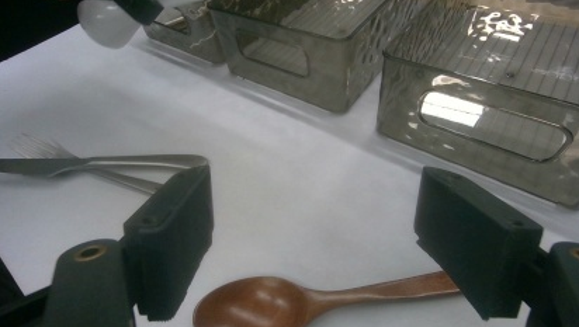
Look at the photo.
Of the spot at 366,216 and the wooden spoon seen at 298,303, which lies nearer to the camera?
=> the wooden spoon seen at 298,303
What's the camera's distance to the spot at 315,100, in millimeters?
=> 288 millimeters
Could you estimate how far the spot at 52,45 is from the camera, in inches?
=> 17.3 inches
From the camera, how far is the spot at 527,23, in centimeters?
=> 33.9 centimeters
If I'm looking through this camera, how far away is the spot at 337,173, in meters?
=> 0.245 meters
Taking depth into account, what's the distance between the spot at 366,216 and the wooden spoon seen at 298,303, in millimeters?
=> 79 millimeters
